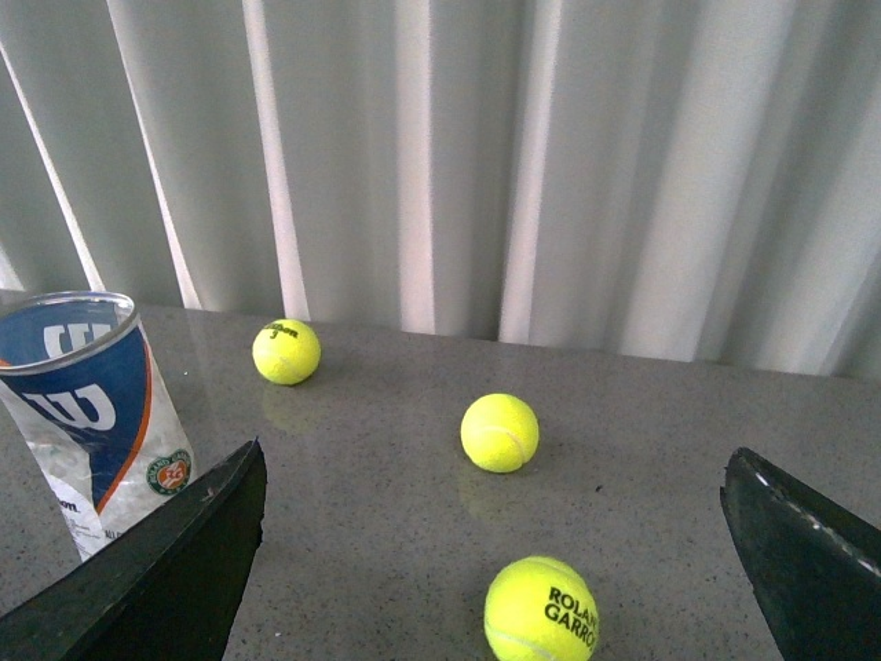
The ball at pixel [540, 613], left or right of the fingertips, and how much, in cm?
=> Right 4.6 centimetres.
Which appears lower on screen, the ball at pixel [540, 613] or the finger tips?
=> The ball at pixel [540, 613].
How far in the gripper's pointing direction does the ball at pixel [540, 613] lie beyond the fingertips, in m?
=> 0.107 metres.
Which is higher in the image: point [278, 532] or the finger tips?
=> The finger tips.
